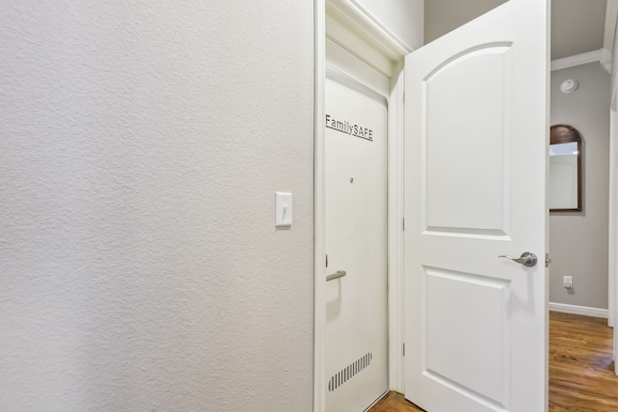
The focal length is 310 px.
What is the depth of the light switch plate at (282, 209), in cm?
102.7
